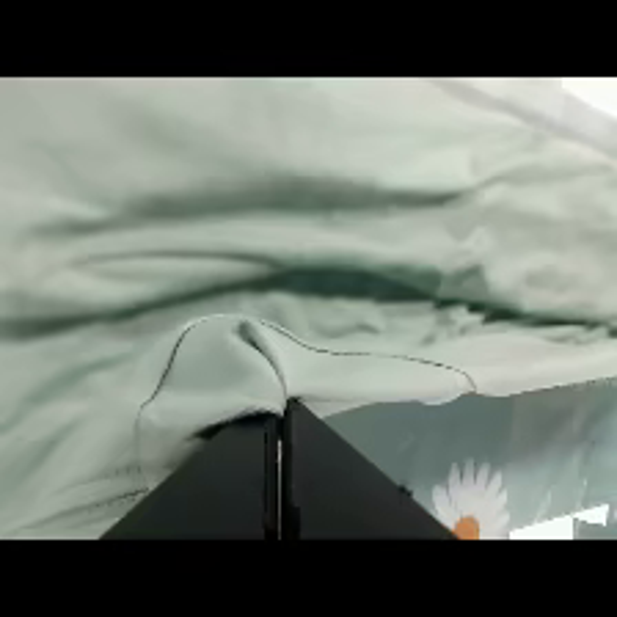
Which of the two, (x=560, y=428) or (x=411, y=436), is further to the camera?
(x=560, y=428)

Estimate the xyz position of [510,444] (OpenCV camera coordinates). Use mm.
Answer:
(166, 94, 492)

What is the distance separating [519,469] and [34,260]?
0.393m

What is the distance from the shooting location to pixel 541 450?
52.1cm

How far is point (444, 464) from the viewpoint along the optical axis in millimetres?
442

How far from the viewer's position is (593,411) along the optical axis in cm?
57.1

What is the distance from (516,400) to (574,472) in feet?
0.396

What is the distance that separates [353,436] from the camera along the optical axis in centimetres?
38.2

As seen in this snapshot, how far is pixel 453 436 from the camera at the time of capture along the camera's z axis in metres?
0.445

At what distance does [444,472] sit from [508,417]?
0.078 metres

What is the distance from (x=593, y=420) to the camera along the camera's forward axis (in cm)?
57.3

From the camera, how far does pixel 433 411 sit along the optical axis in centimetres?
42.8

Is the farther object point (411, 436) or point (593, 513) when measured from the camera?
point (593, 513)

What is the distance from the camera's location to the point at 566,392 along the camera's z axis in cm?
53.6

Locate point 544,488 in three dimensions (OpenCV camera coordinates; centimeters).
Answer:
(20.4, 13.6, 52.8)

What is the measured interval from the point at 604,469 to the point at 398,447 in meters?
0.290

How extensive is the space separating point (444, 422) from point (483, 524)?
0.096m

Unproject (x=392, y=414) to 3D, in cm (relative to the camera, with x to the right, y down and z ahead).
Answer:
(6.4, 5.8, 40.2)

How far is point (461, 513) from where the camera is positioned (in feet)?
1.501

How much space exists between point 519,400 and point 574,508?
0.142 m
